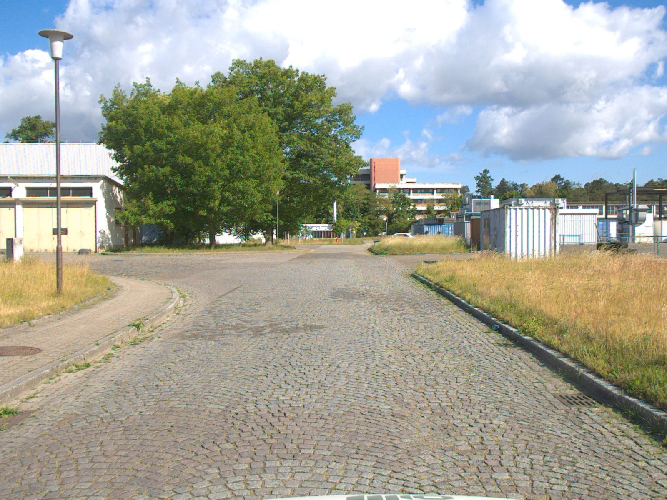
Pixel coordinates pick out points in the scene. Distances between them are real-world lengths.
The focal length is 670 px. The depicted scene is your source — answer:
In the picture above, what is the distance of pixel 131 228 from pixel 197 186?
583 cm

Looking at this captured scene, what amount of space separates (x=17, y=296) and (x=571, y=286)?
10.8 m

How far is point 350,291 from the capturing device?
17.9 m

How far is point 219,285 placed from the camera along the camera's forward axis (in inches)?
838

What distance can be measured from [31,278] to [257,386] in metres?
12.0

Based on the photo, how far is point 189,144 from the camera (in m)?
50.4

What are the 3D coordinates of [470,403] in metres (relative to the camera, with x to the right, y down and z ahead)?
(1.29, 1.38, 6.31)

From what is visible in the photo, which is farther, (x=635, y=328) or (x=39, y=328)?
(x=39, y=328)

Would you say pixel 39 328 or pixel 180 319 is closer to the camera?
pixel 39 328

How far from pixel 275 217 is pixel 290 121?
928cm

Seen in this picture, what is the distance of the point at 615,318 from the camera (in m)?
8.48

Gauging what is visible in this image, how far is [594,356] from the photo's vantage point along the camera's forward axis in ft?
24.8

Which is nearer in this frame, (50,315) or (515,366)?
(515,366)

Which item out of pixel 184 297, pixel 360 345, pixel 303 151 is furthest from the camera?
pixel 303 151

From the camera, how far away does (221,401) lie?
21.0ft

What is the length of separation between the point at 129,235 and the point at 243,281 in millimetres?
38578

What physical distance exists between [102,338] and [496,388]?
19.6ft

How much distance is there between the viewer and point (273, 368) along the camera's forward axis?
302 inches

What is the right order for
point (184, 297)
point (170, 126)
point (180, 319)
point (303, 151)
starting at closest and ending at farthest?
point (180, 319) < point (184, 297) < point (170, 126) < point (303, 151)

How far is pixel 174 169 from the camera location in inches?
2053

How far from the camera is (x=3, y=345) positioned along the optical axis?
9392mm

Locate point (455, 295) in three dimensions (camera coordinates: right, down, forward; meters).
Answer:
(2.97, 1.06, 16.36)

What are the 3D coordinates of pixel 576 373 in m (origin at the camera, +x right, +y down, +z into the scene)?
(2.75, 1.34, 7.50)
